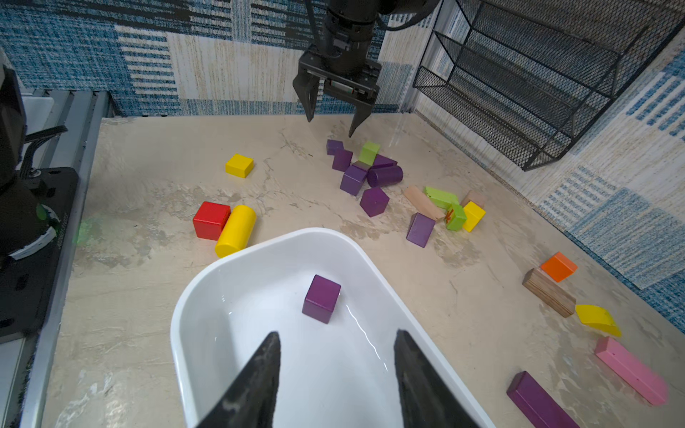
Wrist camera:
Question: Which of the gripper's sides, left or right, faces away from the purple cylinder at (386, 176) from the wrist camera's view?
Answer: Left

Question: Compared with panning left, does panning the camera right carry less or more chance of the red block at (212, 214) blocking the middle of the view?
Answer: Less

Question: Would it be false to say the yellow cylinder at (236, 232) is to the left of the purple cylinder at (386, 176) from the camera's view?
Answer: No

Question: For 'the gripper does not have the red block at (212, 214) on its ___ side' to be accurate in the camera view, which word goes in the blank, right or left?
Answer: Right

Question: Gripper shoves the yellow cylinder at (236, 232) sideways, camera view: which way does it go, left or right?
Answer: Left

